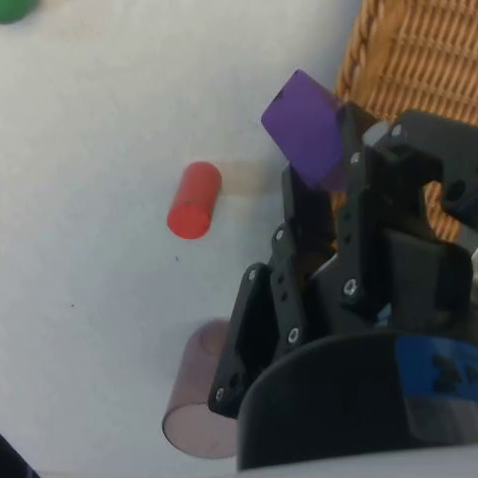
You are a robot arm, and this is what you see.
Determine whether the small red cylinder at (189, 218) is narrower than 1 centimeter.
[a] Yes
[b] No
b

